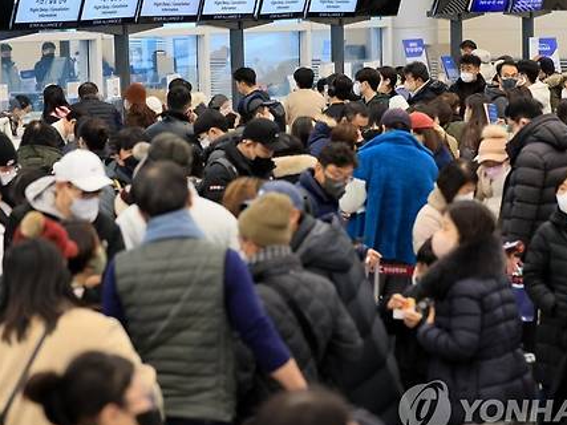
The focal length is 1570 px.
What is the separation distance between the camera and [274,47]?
74.3 feet

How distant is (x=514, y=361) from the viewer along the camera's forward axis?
6.08 metres

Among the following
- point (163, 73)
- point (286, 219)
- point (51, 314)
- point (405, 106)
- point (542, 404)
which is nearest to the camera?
point (51, 314)

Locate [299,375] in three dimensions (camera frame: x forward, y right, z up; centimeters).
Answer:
(497, 5, -51)

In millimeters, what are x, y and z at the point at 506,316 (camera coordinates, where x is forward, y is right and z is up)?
(5960, 844, -394)

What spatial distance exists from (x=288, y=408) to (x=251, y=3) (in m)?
13.0

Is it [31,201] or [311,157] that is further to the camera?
[311,157]

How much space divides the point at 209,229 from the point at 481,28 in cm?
2115

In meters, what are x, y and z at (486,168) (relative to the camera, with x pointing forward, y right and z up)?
(9.03, 1.17, 0.26)

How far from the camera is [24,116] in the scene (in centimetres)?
1573

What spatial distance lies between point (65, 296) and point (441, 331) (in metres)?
1.90

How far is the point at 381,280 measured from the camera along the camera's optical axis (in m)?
8.57

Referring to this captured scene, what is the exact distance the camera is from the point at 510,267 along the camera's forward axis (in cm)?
725

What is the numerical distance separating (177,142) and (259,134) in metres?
1.30

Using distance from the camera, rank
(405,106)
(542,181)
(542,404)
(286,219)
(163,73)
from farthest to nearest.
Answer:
(163,73)
(405,106)
(542,181)
(542,404)
(286,219)

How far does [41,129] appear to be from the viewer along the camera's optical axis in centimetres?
909

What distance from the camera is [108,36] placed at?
781 inches

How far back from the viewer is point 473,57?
14039 millimetres

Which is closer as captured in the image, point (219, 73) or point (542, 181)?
point (542, 181)

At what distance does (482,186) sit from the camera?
915 centimetres

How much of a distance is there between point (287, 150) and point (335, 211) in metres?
1.45

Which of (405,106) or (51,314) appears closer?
(51,314)

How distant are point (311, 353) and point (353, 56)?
19.2 metres
